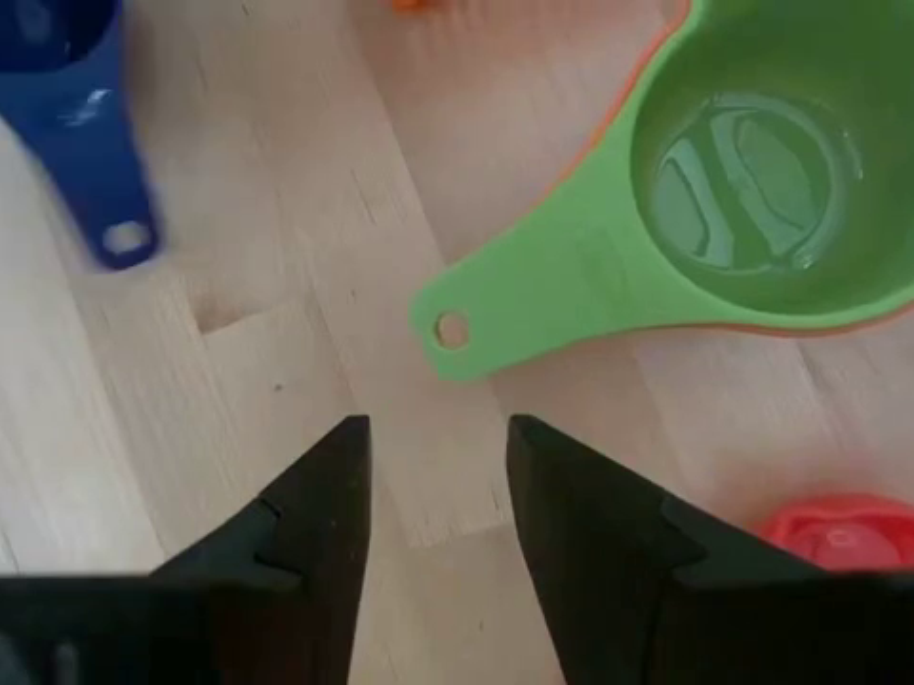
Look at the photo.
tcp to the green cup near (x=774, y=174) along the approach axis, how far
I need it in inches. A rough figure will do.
3 inches
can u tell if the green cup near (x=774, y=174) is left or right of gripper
right
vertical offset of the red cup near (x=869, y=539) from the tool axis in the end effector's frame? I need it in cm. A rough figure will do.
down 5 centimeters
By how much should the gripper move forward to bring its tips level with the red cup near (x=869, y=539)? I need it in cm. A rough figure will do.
4 centimeters
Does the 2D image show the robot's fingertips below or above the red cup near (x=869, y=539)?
above
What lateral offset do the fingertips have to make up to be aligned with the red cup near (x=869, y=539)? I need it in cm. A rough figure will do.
right 12 centimeters
